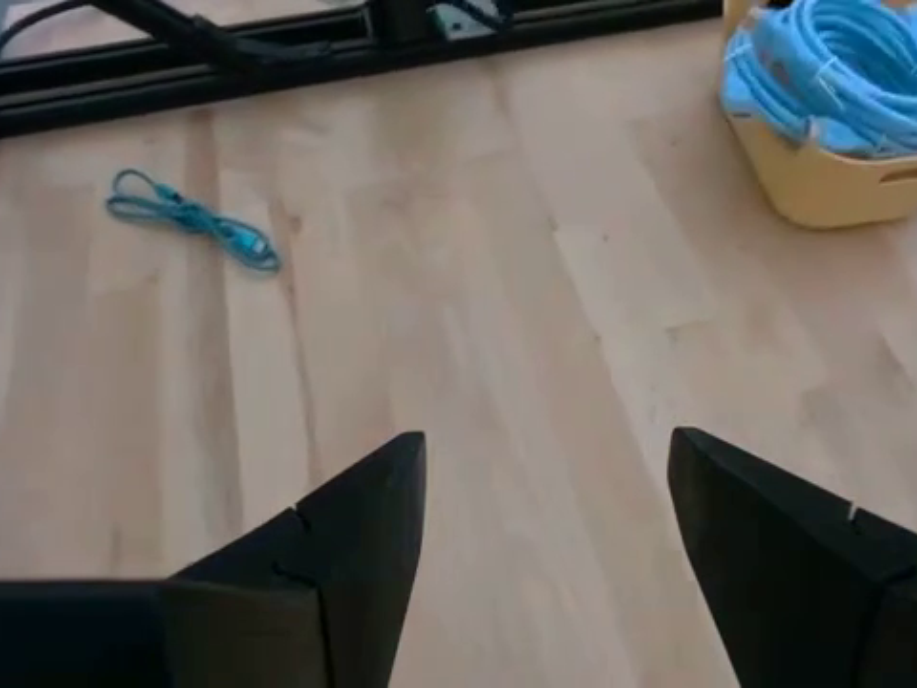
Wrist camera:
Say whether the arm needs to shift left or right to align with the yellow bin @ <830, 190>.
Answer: right
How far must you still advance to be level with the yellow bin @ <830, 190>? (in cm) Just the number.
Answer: 33.0
